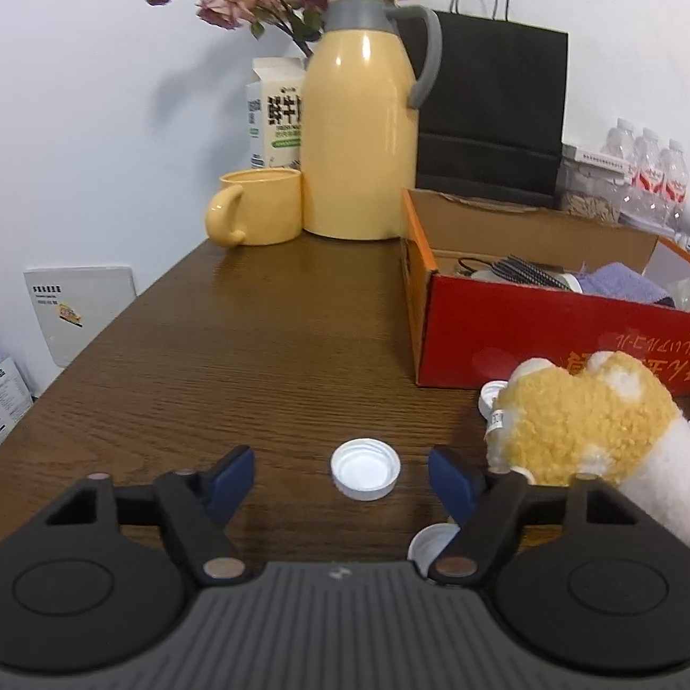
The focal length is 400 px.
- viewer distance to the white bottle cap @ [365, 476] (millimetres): 164
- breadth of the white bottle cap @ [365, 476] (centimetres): 3
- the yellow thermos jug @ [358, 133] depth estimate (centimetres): 37
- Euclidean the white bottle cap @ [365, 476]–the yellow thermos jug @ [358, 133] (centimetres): 35
